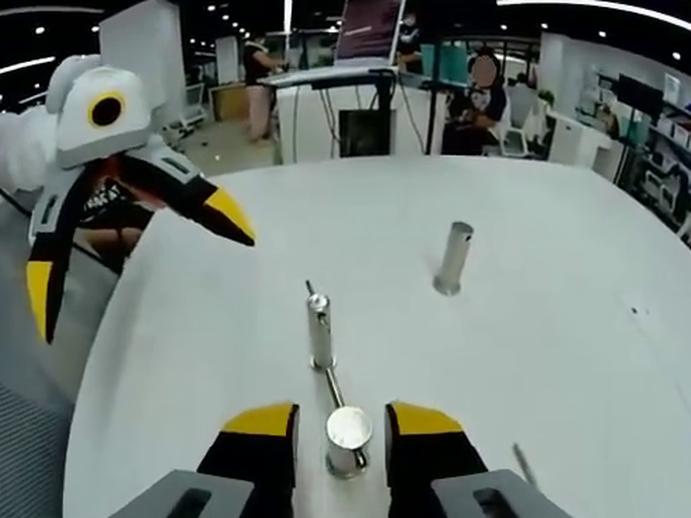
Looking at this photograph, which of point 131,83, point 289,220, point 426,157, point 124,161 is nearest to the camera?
point 131,83

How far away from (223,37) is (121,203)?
5187 millimetres

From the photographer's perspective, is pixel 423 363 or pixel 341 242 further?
pixel 341 242

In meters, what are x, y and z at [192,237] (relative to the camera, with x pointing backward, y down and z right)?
(-0.340, -0.029, -0.192)

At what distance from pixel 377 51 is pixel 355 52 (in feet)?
0.434

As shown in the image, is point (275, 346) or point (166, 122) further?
point (166, 122)

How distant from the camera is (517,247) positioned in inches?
12.84

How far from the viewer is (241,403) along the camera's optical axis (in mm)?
174

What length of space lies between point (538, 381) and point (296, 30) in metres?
5.738

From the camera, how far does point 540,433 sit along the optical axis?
0.148 meters

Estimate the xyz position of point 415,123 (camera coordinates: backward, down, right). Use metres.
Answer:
(-1.861, -0.934, 0.491)

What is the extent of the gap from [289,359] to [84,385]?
0.191 meters

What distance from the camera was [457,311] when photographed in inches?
9.62

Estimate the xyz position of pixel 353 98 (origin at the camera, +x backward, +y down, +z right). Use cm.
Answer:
(-184.4, -111.4, 7.2)

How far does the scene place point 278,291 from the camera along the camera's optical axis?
0.865 ft

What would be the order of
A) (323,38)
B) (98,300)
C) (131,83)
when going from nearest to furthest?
1. (131,83)
2. (98,300)
3. (323,38)

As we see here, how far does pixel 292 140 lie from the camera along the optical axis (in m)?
2.075

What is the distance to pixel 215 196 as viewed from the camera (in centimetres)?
19.9

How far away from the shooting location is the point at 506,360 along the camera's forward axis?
0.201 metres

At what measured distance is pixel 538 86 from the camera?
3821 millimetres

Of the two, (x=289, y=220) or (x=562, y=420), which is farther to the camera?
(x=289, y=220)

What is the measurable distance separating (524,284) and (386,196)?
23.0cm

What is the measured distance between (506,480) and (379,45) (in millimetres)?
708
